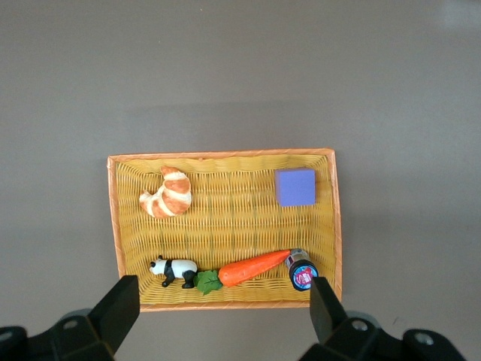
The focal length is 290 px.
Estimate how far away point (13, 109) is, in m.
0.556
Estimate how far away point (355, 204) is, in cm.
57.2
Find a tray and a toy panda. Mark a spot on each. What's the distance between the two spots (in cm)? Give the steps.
Tray: pixel (234, 221), depth ≈ 56.9 cm
Toy panda: pixel (174, 268), depth ≈ 54.5 cm
Difference across the image ≈ 14.1 cm
Depth difference = 56.9 - 54.5 = 2.4 cm
Distance = sqrt(difference across the image^2 + depth difference^2) = sqrt(14.1^2 + 2.4^2) = 14.3 cm
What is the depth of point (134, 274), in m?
0.538
